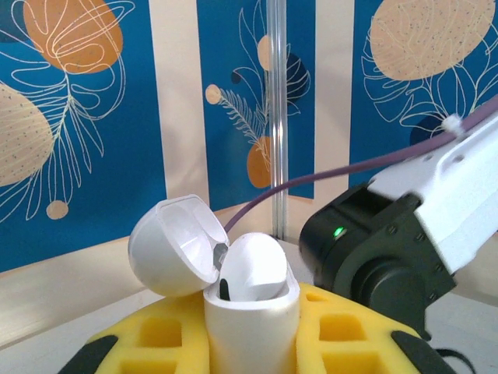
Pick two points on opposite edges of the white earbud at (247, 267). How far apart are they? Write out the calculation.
True size ~ 1.5 cm
Edges: (221, 267), (287, 267)
Size in the image = 287 - 221 = 66 px
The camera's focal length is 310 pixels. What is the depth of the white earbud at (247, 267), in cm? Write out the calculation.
Distance from the camera = focal length * true size / size in the image = 310 * 1.5 / 66 = 7.0 cm
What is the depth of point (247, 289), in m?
0.065
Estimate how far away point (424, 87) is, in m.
0.674
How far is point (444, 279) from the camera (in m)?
0.169
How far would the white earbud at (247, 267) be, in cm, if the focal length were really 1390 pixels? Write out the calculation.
Distance from the camera = focal length * true size / size in the image = 1390 * 1.5 / 66 = 31.6 cm
